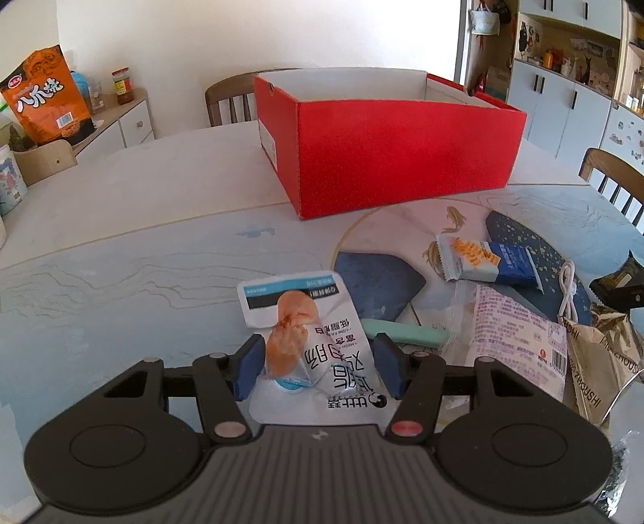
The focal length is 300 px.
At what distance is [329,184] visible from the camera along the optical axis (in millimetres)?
251

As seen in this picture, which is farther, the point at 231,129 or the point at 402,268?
the point at 231,129

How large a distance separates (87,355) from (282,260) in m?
0.171

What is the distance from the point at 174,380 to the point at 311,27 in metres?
1.196

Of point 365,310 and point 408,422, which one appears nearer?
point 408,422

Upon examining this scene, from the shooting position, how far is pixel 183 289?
21.4 centimetres

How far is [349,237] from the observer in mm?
256

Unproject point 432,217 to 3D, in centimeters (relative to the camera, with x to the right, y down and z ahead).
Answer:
(11.1, -5.0, 27.9)

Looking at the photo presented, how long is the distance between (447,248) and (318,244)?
0.352 ft

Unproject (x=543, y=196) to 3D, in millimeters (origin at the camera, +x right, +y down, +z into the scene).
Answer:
(315, -100, 327)

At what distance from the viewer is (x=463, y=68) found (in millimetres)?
2264

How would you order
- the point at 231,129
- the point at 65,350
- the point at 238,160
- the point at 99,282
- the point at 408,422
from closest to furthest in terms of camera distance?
the point at 408,422 < the point at 65,350 < the point at 99,282 < the point at 238,160 < the point at 231,129

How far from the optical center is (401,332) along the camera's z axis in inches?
6.92

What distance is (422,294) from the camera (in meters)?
0.209

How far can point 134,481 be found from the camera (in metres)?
0.038

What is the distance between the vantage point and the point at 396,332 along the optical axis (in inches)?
6.92

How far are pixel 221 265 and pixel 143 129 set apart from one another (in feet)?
3.146

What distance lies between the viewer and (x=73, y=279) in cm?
22.0

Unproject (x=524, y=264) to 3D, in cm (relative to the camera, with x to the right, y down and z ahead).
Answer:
(17.2, -0.4, 21.0)

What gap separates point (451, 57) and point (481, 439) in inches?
57.30

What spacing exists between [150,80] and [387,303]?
3.865 feet

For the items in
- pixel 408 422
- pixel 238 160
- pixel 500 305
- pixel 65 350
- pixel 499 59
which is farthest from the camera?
pixel 499 59

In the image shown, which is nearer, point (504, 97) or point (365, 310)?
point (365, 310)
